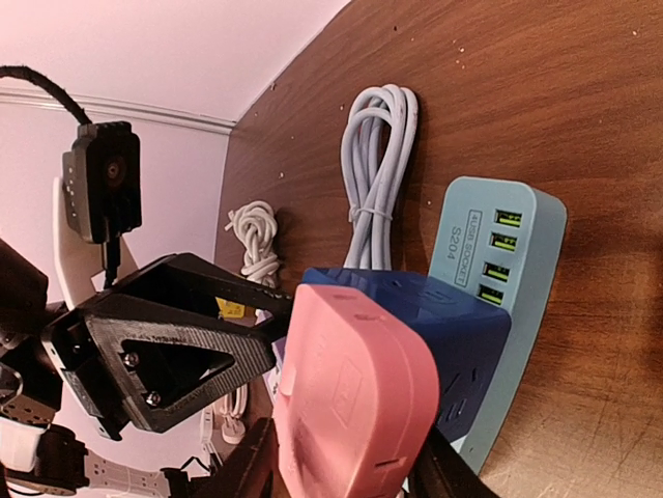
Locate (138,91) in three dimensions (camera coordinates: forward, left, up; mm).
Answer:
(606, 415, 323)

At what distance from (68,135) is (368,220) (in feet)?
2.508

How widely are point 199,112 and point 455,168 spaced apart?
2.263 feet

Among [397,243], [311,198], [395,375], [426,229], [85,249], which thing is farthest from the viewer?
[311,198]

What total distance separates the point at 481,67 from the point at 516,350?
0.505ft

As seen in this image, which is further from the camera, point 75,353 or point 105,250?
point 105,250

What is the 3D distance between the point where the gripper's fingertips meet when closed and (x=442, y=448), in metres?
0.032

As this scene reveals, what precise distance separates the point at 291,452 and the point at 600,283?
0.131 meters

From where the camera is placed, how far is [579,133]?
0.125 metres

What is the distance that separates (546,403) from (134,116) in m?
0.860

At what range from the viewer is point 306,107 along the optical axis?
38.4 centimetres

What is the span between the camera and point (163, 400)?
133 millimetres

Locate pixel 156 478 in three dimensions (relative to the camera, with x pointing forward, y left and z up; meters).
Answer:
(0.462, 0.311, -0.401)

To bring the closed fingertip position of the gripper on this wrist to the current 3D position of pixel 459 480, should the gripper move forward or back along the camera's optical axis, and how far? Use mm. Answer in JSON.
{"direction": "back", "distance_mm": 33}

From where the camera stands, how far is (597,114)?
0.117 meters

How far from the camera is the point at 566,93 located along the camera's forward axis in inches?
5.12

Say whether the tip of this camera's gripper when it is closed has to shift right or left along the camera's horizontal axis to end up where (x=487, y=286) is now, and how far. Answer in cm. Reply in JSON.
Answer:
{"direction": "right", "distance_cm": 5.8}

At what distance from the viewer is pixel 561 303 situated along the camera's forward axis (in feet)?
0.424

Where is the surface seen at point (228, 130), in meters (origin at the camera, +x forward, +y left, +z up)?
(0.780, 0.257, 0.277)

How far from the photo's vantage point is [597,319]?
11.4 centimetres

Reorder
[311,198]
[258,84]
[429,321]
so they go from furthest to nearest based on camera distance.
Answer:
[258,84] → [311,198] → [429,321]

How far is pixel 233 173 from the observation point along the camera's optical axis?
64.8 centimetres

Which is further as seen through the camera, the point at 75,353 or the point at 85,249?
the point at 85,249

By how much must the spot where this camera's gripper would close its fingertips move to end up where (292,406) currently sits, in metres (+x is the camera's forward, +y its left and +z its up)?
(0.003, 0.014, 0.008)

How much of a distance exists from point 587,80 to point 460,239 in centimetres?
9.8

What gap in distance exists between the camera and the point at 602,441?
0.099 metres

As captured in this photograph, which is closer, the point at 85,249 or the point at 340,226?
the point at 85,249
